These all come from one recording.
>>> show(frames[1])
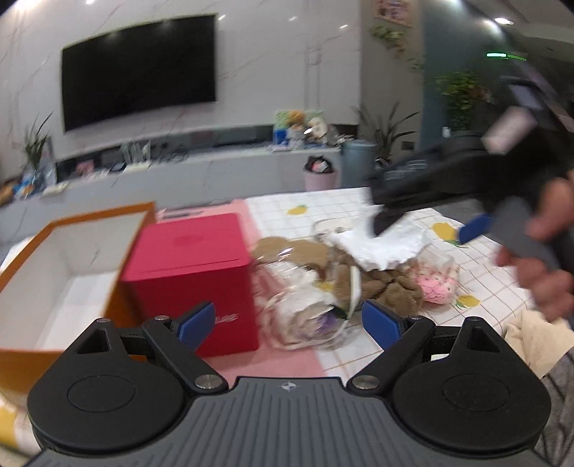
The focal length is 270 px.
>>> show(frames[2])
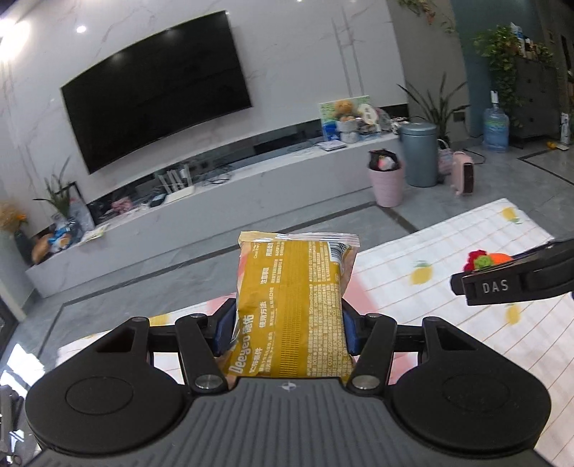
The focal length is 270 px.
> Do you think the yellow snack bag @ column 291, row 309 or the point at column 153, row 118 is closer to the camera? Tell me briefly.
The yellow snack bag @ column 291, row 309 is nearer the lens.
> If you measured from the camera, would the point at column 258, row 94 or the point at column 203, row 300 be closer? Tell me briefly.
The point at column 203, row 300 is in front.
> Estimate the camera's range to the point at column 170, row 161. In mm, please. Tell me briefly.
About 1611mm from the camera.
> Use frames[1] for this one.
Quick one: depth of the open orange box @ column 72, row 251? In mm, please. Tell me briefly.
Around 356mm.
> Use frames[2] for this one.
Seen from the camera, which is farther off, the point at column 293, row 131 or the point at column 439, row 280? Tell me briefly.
That would be the point at column 293, row 131.
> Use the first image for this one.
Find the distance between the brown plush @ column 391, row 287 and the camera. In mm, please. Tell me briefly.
Around 307mm.
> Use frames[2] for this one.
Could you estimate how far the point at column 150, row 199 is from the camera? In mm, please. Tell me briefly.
Its depth is about 1641mm.
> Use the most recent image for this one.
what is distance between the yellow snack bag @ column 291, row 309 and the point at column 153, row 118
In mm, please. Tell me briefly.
That's roughly 1676mm.
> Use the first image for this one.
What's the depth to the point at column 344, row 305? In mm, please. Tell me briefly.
Maybe 301mm.
